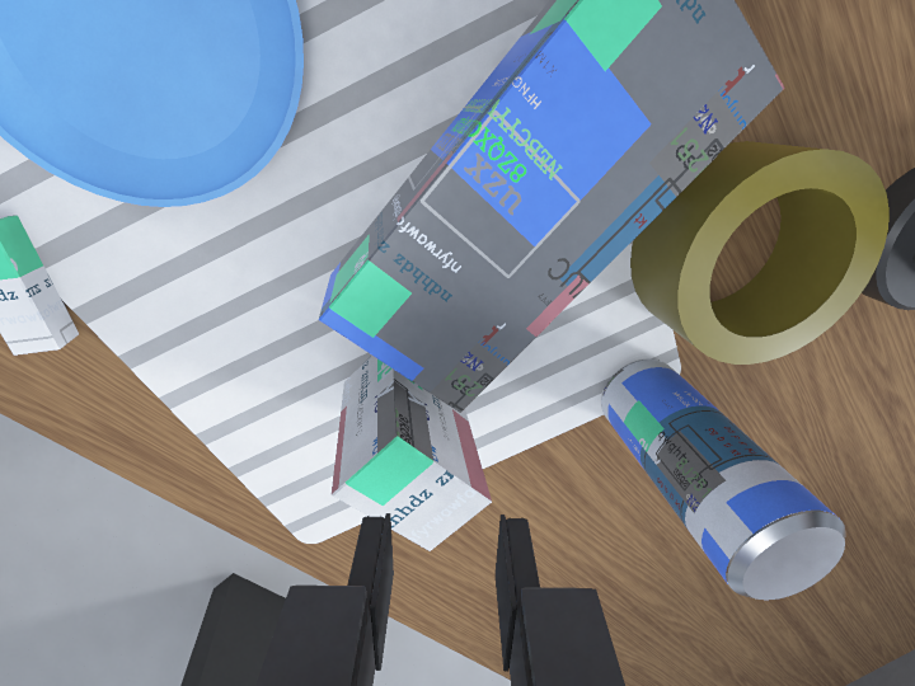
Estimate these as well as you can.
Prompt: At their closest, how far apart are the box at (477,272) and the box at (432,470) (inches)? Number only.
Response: 0.4

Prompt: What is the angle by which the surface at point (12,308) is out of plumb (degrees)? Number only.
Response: 90

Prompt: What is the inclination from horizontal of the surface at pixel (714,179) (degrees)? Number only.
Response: 90

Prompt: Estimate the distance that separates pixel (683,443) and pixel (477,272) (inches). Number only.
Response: 5.5

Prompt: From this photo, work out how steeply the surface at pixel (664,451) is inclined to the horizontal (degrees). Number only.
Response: 90

